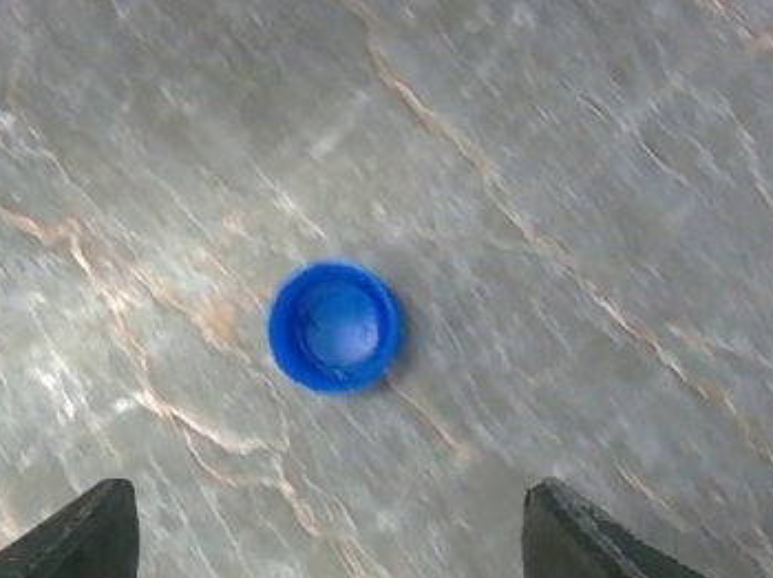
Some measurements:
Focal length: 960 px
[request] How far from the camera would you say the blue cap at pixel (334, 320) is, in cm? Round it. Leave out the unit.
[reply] 23
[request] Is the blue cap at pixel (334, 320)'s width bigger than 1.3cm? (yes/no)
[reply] Yes.
